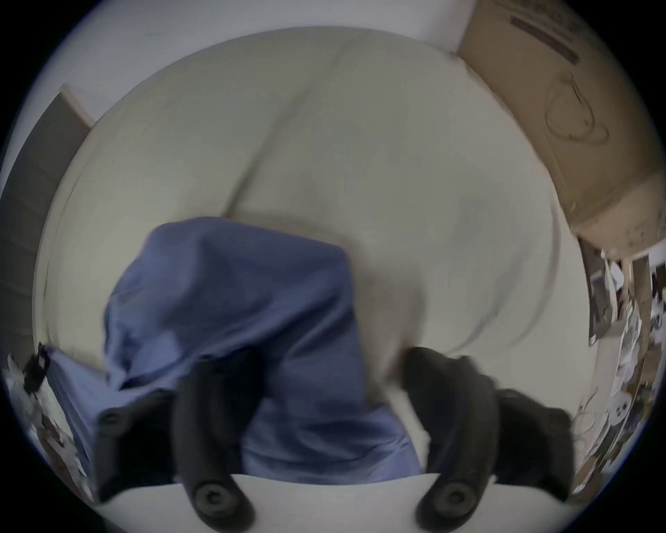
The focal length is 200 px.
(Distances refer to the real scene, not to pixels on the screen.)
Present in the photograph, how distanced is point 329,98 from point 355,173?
9.3 centimetres

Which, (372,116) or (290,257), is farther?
(372,116)

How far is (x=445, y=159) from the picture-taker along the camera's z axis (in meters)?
0.12

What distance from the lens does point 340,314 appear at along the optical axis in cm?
9.5

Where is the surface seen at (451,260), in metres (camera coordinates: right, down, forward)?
(0.070, -0.004, 0.103)

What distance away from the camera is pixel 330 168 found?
0.11 m

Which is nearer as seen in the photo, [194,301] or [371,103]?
[194,301]

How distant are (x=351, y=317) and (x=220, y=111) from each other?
0.21 meters

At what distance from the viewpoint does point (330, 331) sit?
0.304 feet

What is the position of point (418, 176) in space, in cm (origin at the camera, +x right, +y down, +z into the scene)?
(5.7, -6.0, 11.4)

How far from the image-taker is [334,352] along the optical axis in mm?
90

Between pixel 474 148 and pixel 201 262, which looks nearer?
pixel 201 262

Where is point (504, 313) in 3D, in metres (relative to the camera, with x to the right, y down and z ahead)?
(0.116, 0.032, 0.098)

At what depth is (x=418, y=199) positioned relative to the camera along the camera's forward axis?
0.11m

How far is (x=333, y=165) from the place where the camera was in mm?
112

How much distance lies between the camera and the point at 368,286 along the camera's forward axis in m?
0.10

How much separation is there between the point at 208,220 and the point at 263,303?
0.06m

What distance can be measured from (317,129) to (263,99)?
7.5 cm

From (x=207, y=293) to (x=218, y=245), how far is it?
27 millimetres

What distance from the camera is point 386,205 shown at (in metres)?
0.11

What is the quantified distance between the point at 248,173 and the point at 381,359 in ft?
0.44
